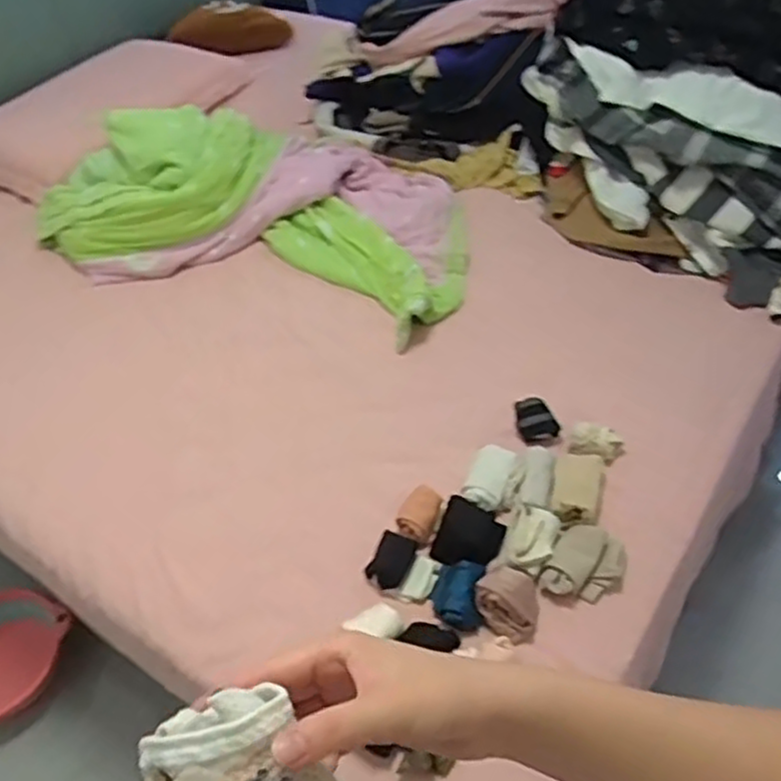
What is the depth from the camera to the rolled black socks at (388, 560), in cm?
97.4
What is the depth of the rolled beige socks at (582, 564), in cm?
94.1
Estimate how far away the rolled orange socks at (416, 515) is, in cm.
101.2
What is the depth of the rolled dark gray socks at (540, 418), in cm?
110.5
